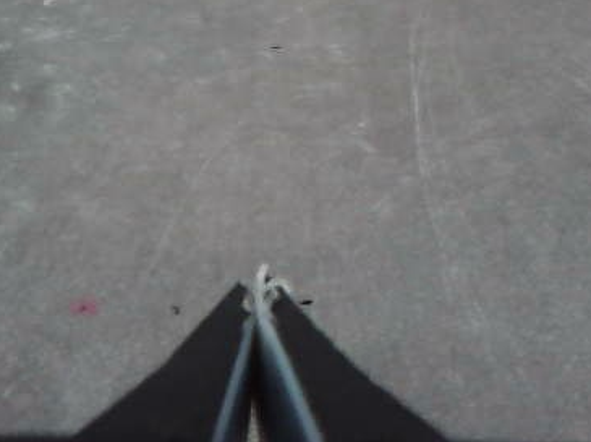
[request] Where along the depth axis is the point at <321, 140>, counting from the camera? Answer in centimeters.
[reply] 39.7
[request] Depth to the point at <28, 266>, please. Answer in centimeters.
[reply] 31.0
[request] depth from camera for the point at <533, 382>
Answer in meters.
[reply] 0.272
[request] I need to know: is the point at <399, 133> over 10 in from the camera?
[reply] Yes
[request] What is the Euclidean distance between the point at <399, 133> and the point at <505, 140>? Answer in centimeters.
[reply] 5.7
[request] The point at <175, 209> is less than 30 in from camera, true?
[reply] Yes
